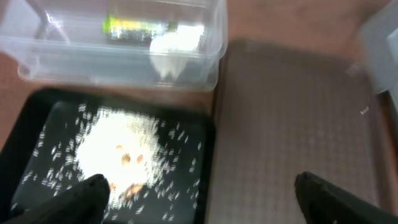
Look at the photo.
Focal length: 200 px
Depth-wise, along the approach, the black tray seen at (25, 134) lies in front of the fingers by 16.9 cm.
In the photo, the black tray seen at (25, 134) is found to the left of the gripper.
